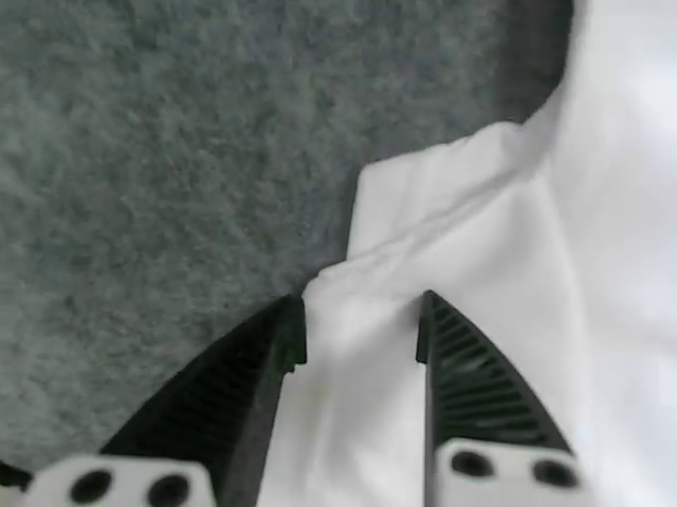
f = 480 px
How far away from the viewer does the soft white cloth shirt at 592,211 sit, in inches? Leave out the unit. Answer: 4.4
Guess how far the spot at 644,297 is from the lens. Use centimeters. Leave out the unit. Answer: 12.1
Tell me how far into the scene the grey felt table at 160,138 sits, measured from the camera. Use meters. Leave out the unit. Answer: 0.102
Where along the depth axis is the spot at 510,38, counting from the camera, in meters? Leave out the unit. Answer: 0.095
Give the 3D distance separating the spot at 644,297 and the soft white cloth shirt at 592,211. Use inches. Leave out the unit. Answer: 1.2
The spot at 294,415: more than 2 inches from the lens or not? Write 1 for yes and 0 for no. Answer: 1
